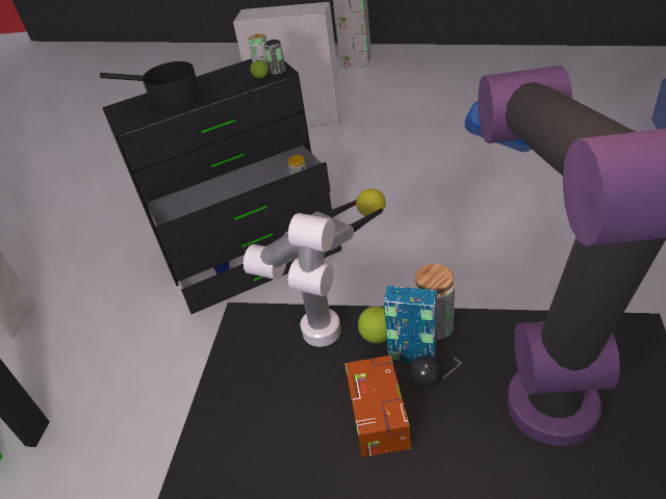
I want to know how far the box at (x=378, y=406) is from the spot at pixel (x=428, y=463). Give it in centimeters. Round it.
12
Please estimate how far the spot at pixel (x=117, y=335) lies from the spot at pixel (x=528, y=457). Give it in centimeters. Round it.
198
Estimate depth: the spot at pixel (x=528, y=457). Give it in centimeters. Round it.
94
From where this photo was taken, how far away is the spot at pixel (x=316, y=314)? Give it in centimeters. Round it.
111
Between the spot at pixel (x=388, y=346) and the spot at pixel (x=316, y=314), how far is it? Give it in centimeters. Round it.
15
